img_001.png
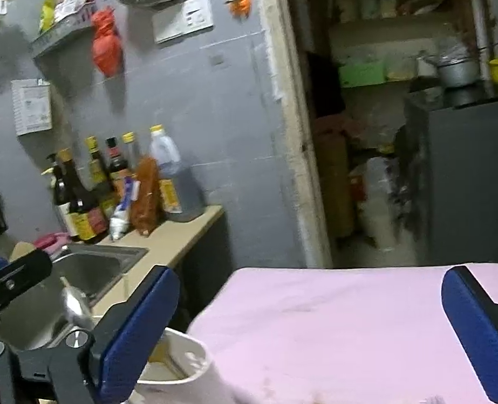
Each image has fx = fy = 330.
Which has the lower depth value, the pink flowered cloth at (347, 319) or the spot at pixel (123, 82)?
pink flowered cloth at (347, 319)

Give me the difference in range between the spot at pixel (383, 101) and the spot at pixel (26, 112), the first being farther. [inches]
39.1

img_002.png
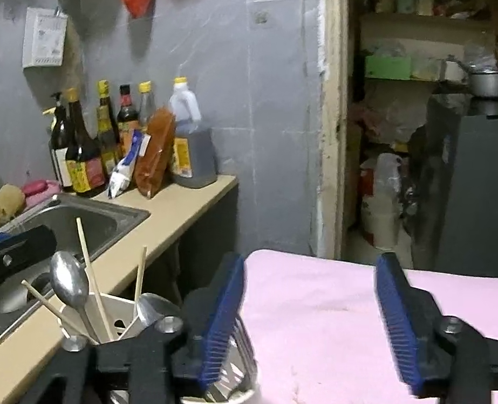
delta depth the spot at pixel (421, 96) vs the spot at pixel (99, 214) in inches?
37.3

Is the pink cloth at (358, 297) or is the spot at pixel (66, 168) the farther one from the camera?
spot at pixel (66, 168)

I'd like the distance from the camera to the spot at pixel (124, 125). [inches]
32.5

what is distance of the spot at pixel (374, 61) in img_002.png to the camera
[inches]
61.6

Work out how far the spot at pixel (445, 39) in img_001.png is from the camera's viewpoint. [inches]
60.4

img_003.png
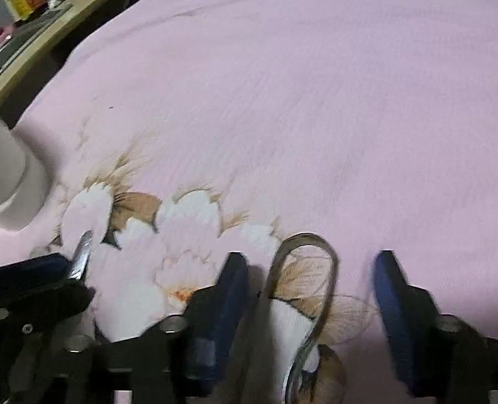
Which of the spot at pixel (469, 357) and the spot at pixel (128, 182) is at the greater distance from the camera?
spot at pixel (128, 182)

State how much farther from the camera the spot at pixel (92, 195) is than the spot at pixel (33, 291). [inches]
2.1

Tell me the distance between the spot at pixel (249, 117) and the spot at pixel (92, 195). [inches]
4.0

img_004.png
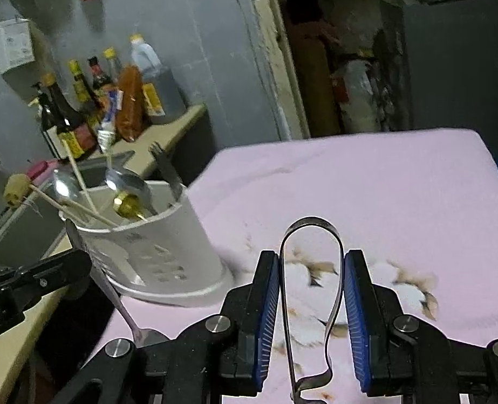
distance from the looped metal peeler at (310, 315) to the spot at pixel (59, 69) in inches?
44.1

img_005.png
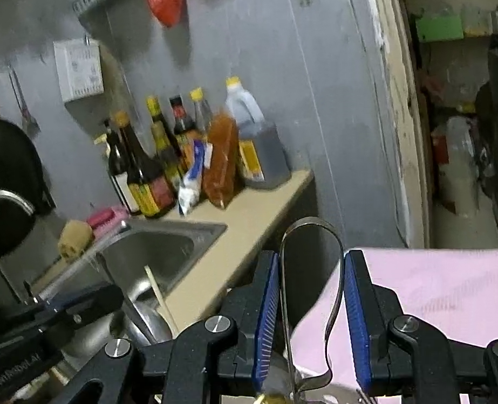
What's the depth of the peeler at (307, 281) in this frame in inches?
38.5

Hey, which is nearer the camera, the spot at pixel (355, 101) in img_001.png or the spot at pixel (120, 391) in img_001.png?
spot at pixel (120, 391) in img_001.png

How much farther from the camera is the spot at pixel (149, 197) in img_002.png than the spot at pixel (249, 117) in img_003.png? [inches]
22.3

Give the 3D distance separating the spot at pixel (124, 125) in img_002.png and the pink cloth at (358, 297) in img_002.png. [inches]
28.1

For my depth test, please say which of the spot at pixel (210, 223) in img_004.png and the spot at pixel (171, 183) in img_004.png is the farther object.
spot at pixel (210, 223) in img_004.png

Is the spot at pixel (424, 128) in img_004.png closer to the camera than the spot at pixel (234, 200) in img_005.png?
no

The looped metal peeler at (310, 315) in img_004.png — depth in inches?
11.8

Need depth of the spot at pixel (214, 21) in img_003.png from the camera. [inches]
9.7

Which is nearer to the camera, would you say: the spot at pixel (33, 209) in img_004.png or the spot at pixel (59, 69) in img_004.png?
spot at pixel (33, 209) in img_004.png

